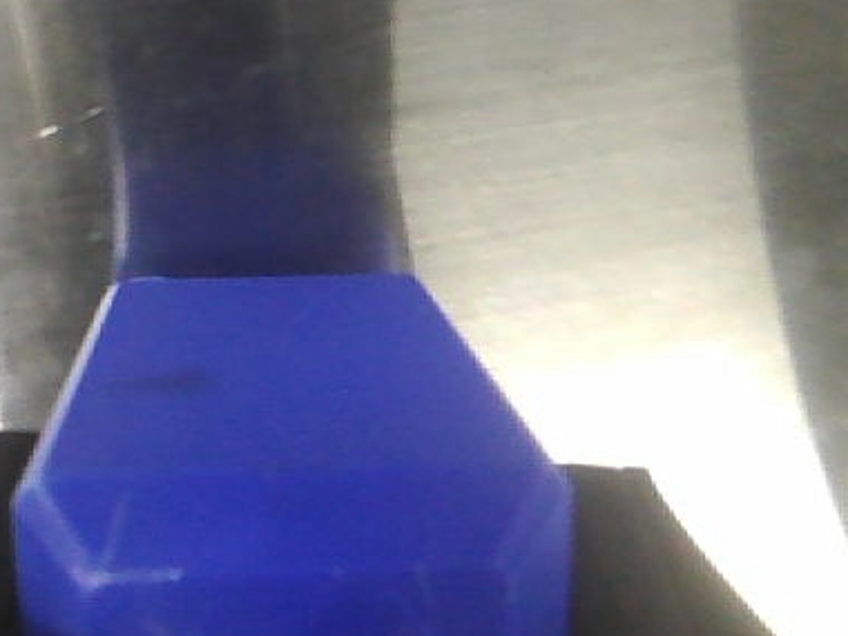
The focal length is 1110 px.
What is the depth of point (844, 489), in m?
0.174
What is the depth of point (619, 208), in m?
0.158
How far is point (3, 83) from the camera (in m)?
0.144
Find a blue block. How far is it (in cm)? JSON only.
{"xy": [297, 525], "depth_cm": 8.2}
